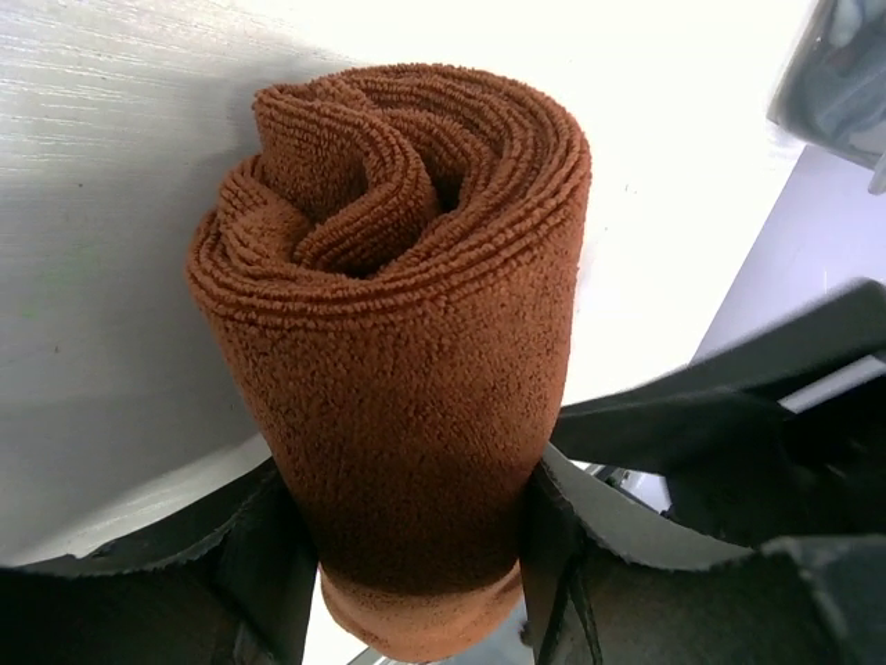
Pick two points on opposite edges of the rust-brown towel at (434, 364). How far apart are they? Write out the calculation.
Physical size ≈ 5.5 cm
Endpoints: (217, 338), (563, 380)
Apparent size = sqrt((563 - 217)^2 + (380 - 338)^2) = 349 px
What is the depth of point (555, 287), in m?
0.077
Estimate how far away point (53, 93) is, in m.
0.080
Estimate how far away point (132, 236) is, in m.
0.098
